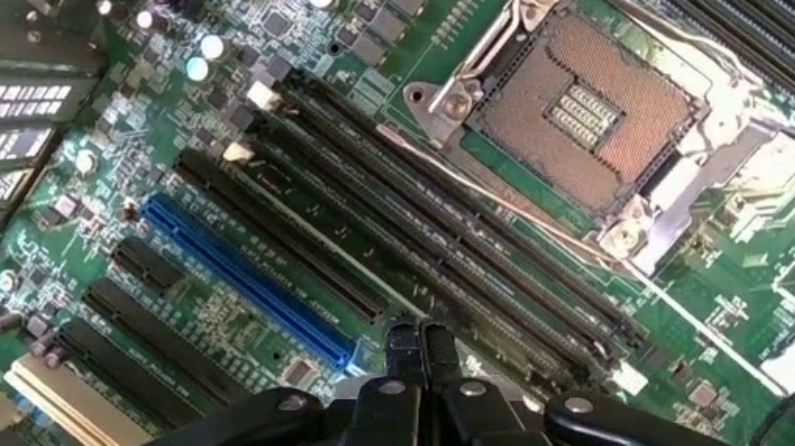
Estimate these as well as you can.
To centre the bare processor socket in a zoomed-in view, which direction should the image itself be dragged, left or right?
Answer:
left
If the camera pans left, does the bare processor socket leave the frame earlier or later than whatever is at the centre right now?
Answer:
earlier
